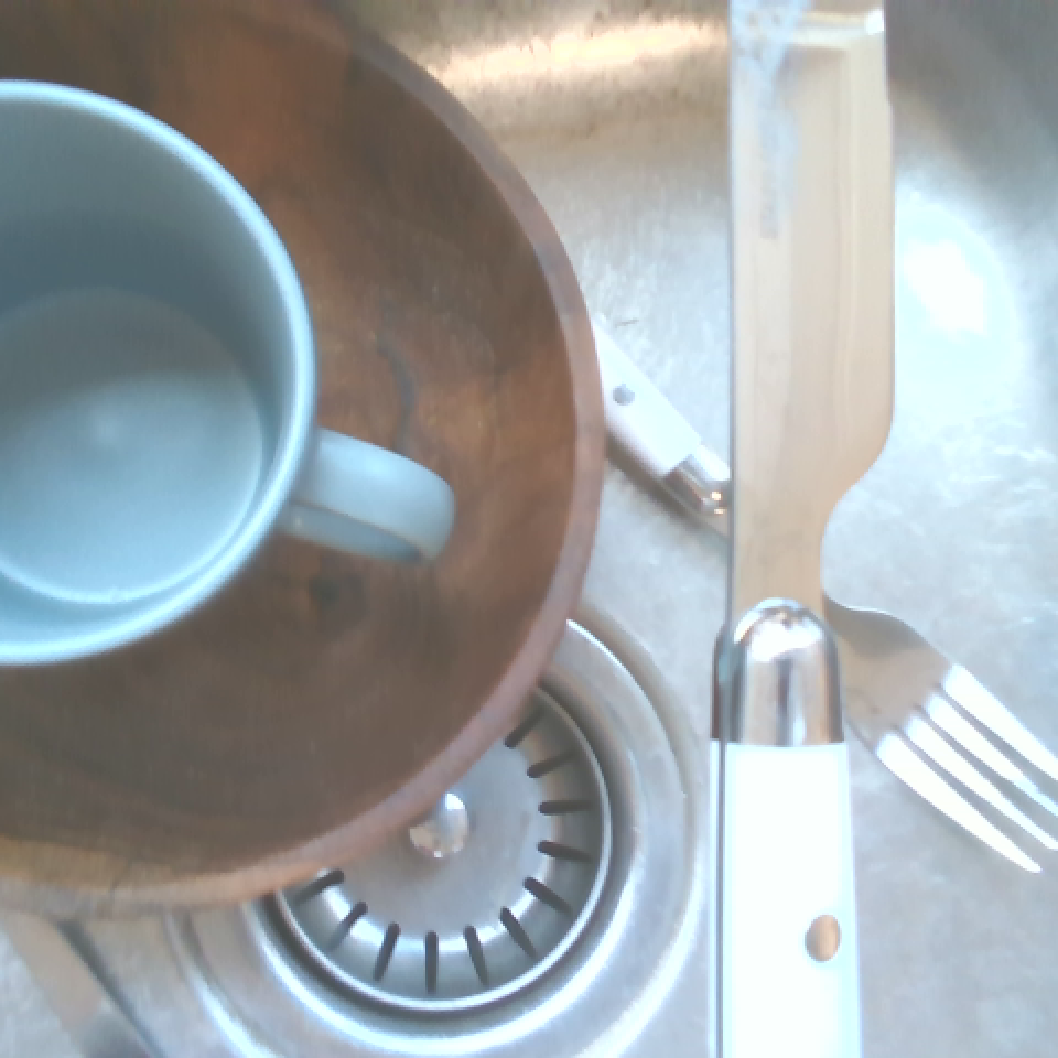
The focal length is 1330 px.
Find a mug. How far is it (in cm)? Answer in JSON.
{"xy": [40, 378], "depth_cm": 28.3}
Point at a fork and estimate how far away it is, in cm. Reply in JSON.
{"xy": [964, 752], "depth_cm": 29.5}
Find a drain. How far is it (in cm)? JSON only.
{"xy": [437, 904], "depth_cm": 29.6}
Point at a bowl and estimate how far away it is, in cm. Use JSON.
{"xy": [483, 574], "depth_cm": 28.3}
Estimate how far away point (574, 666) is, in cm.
29.8
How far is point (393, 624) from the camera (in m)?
0.291
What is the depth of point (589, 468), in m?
0.259
